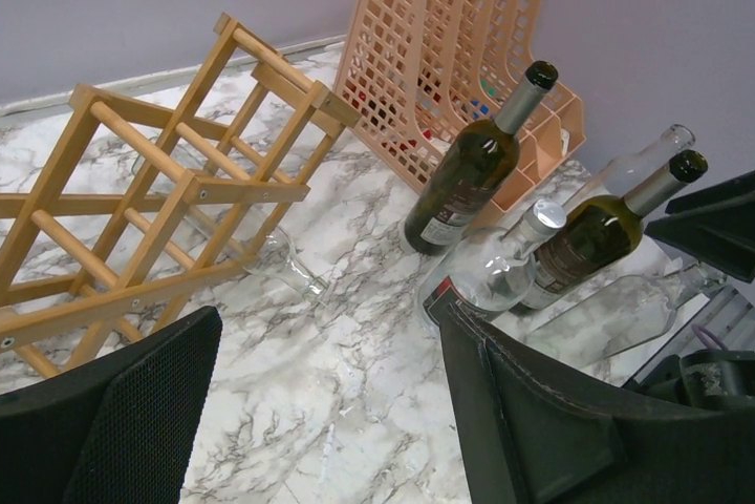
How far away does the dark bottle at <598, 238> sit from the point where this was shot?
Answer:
0.475 meters
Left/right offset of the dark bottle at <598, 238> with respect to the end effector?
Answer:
0.269 meters to the right
